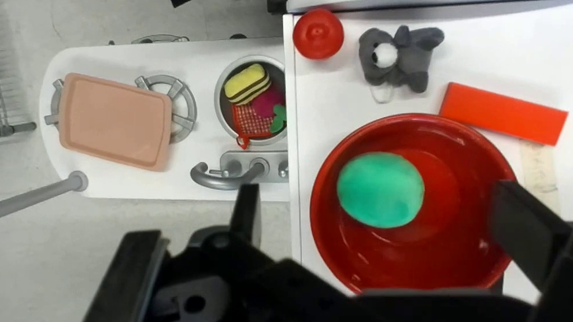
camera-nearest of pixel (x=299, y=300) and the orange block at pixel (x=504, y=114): pixel (x=299, y=300)
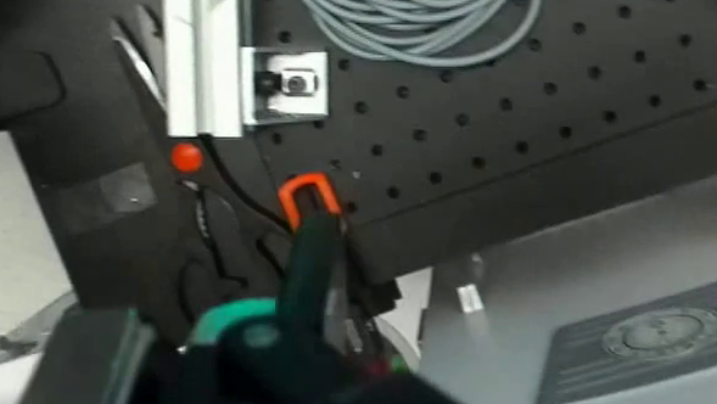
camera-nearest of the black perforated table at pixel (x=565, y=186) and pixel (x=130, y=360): pixel (x=130, y=360)
